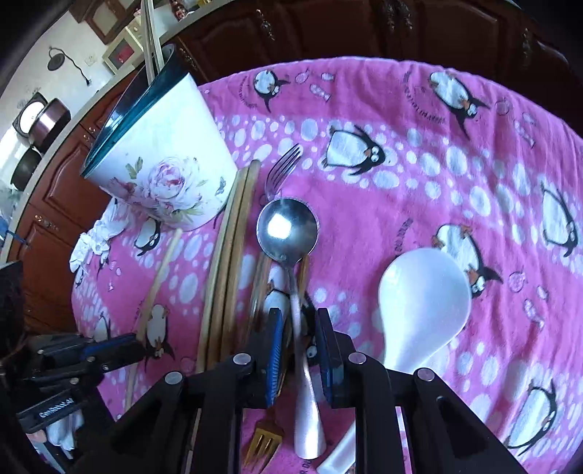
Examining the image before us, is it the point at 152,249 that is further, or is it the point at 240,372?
the point at 152,249

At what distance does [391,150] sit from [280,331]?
0.503 ft

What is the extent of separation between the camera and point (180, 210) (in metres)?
0.162

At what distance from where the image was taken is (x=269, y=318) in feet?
0.354

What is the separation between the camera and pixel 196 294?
158mm

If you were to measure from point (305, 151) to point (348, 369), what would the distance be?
171 millimetres

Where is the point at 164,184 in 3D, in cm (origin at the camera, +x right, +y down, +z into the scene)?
(-9.1, -5.3, 13.3)

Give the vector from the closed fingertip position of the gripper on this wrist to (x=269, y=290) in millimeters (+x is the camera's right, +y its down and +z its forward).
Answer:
(-17, -17, 11)

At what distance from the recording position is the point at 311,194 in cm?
16.0

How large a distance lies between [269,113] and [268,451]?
0.951 feet

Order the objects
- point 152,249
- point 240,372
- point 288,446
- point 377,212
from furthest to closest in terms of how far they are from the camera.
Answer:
point 152,249 → point 377,212 → point 288,446 → point 240,372

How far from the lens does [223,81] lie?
0.228 metres

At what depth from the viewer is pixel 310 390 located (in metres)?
0.105

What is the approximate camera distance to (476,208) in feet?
0.369

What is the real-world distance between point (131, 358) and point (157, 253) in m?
0.105

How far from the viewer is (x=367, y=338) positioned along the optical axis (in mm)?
111

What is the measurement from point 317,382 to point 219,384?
0.213ft

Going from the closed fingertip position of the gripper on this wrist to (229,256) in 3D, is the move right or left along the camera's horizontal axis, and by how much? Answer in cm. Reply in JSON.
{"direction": "left", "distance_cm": 4.7}

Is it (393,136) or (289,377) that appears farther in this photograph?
(393,136)

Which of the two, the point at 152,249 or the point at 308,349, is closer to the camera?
the point at 308,349

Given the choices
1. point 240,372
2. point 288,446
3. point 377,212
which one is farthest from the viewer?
point 377,212

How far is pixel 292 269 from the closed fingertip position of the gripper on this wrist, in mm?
31

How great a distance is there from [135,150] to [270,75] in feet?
0.591

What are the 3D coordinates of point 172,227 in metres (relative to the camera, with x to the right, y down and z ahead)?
(-0.115, -0.030, 0.190)

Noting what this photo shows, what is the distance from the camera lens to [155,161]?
0.378 ft

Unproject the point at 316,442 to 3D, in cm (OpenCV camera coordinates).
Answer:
(1.2, 9.4, 8.7)

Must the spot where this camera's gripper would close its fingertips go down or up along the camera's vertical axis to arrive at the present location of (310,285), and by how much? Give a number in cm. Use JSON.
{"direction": "up", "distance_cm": 2.1}
